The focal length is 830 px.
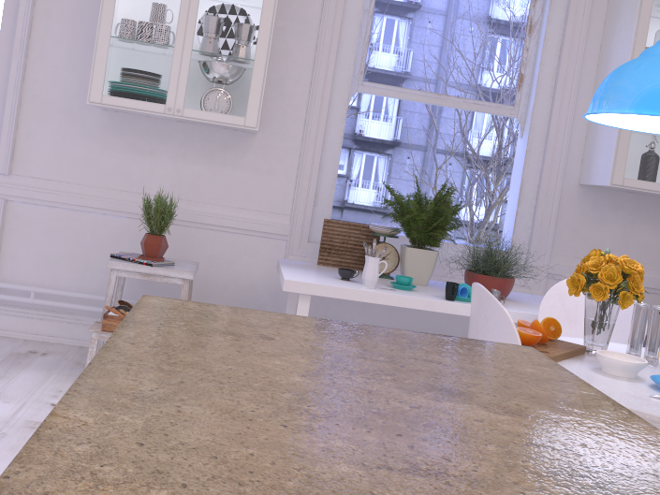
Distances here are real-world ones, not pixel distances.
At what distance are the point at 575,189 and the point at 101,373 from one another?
409 centimetres

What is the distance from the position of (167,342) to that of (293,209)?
3418 millimetres

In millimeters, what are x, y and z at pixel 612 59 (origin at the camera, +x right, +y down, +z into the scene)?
(1501, -998, 4357)

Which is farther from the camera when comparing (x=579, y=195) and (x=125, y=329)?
(x=579, y=195)

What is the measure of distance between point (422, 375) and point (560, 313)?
248cm

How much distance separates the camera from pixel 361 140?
7796mm

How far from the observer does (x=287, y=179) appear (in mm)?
4436

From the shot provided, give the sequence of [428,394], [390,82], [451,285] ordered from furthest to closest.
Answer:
[390,82] > [451,285] > [428,394]

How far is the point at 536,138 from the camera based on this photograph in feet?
15.0

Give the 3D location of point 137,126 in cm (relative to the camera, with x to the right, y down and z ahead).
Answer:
(-101, -63, 433)

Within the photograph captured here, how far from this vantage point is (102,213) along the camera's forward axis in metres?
4.36

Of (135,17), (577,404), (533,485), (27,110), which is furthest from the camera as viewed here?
(27,110)

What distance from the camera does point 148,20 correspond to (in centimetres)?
389

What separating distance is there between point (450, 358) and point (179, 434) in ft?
1.90

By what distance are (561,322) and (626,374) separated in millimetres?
1002

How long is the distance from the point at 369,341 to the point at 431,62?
359 centimetres

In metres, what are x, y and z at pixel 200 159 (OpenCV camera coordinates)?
(-0.68, -0.47, 4.38)

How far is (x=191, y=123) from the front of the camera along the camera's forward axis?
4.35 m

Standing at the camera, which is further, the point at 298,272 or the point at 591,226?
the point at 591,226

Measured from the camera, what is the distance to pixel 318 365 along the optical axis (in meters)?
1.04

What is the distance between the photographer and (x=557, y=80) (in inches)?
178

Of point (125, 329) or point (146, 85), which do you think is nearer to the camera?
point (125, 329)

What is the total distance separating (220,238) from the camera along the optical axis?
4.43 metres
